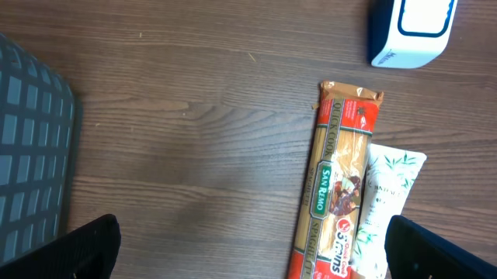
Is the white barcode scanner less than 90 cm away from the gripper tips or not?
(A) Yes (B) No
A
Is the grey plastic basket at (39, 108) still farther away than 10 cm along the line the tool tip is pointing?
(A) Yes (B) No
A
The grey plastic basket on the left side of the tool?
(A) Yes (B) No
A
